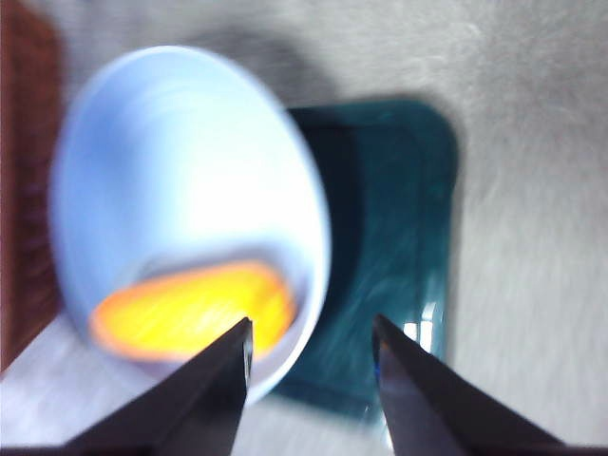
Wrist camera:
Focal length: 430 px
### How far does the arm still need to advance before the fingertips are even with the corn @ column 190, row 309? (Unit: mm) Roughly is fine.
72

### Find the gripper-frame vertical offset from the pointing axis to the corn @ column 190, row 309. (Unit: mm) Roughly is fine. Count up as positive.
-39

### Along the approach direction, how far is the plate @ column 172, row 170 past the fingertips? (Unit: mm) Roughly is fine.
149

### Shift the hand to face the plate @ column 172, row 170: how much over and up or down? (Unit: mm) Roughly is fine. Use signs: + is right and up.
-84, 10

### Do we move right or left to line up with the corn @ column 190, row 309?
left

